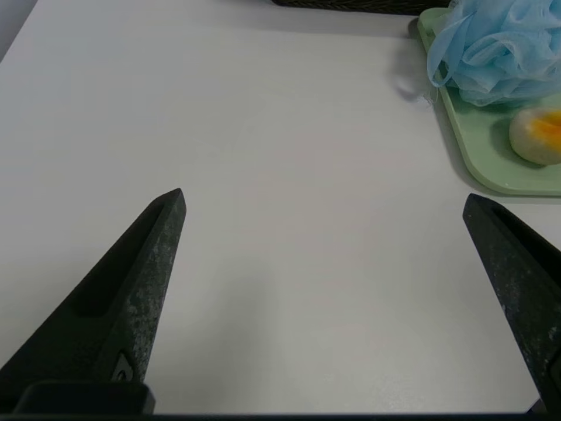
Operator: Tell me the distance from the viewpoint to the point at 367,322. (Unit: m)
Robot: 0.244 m
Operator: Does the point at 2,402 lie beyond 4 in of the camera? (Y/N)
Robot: N
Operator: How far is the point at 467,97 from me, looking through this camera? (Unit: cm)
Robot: 34.5 cm
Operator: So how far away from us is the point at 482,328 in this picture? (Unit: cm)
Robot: 24.5 cm
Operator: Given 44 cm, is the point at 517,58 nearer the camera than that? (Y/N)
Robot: Y
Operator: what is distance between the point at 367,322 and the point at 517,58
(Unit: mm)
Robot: 242 mm
